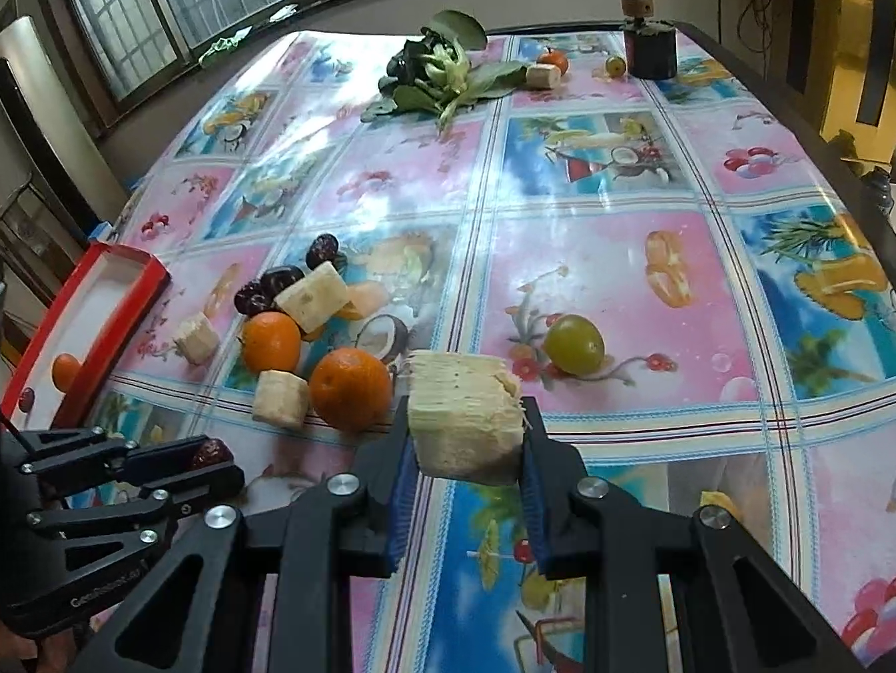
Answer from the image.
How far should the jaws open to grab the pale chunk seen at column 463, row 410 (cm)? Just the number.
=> 3.1
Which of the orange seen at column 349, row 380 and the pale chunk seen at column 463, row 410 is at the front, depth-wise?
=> pale chunk
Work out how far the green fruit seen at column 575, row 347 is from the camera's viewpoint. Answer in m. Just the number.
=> 0.161
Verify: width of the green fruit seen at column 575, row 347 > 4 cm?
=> no
